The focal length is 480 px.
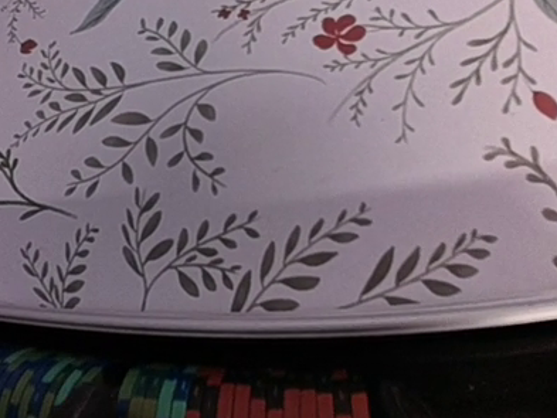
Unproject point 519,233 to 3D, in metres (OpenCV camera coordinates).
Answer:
(0.066, 0.008, 0.121)

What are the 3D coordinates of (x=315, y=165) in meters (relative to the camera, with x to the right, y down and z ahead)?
(0.011, -0.012, 0.137)

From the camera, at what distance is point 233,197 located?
141 millimetres

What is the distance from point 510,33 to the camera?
0.13 metres

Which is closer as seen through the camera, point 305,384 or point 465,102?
point 305,384

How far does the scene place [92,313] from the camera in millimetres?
147

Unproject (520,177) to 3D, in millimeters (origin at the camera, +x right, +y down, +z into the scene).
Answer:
(67, -7, 123)

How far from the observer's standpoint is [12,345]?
0.12 m

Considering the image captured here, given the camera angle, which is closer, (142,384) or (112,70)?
(142,384)

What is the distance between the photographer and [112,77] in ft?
0.52

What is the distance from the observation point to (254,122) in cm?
14.3

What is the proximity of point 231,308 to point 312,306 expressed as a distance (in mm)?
23

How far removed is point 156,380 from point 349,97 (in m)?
0.09

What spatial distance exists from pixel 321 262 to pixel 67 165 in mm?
94

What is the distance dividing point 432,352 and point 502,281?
0.125ft

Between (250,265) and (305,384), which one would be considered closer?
(305,384)

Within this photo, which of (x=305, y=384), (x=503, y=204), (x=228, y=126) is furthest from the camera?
(x=228, y=126)

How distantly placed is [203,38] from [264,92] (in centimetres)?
3.0

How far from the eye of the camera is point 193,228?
14.3cm

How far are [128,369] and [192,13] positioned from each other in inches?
4.55

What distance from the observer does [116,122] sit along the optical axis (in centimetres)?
15.5

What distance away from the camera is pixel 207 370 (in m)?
0.10

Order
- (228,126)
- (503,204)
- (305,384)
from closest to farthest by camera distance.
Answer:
(305,384) < (503,204) < (228,126)
